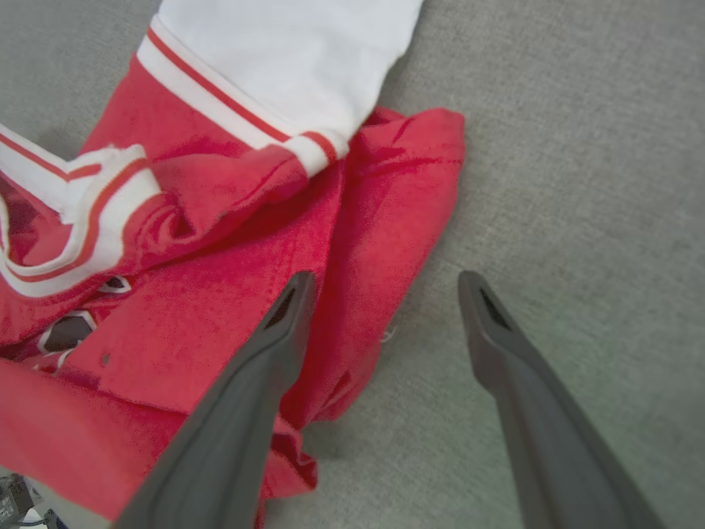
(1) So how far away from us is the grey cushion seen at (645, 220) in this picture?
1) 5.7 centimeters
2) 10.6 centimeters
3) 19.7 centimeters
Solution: 2)
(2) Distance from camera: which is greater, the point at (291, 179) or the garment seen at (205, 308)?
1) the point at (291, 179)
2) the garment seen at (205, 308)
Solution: 2)
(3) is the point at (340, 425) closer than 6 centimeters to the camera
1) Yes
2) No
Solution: 2)
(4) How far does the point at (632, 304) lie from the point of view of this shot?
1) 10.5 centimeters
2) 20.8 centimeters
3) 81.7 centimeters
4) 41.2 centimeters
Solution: 1)
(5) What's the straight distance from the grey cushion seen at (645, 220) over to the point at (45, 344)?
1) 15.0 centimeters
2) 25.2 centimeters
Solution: 2)
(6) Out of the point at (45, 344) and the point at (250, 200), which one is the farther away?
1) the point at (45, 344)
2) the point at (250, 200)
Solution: 1)
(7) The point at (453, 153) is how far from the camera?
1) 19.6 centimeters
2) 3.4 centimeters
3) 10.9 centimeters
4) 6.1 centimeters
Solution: 3)
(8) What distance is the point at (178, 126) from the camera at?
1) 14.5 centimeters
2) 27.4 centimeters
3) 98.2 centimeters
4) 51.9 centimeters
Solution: 1)
